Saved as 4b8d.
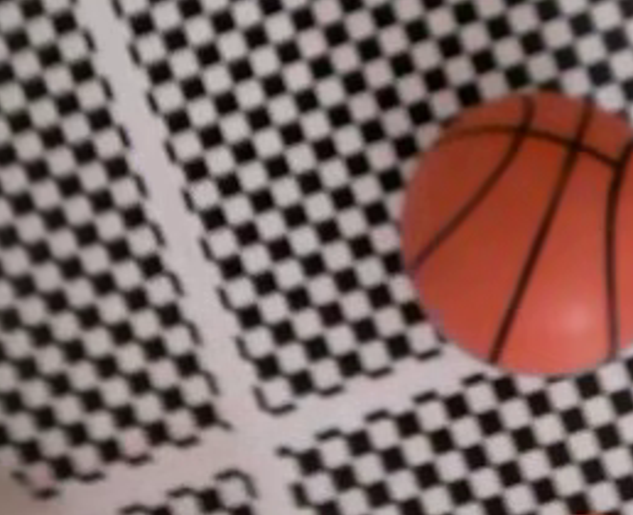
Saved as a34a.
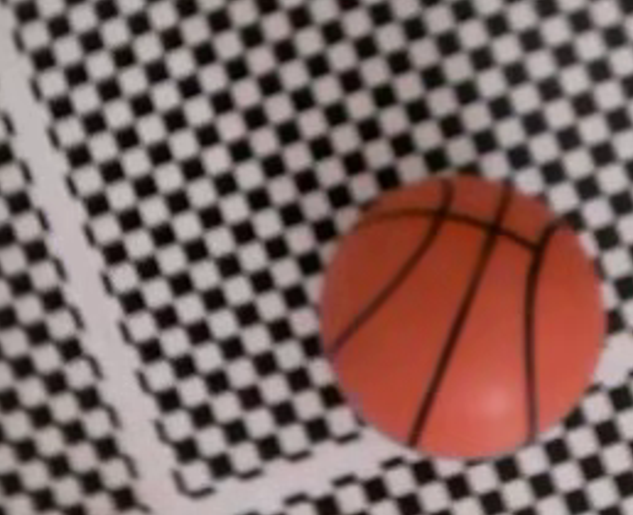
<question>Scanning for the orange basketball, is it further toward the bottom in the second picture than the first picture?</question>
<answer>Yes</answer>
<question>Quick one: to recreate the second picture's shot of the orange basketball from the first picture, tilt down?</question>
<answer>No</answer>
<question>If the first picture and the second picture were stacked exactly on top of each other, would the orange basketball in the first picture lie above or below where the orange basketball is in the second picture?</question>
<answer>Above</answer>
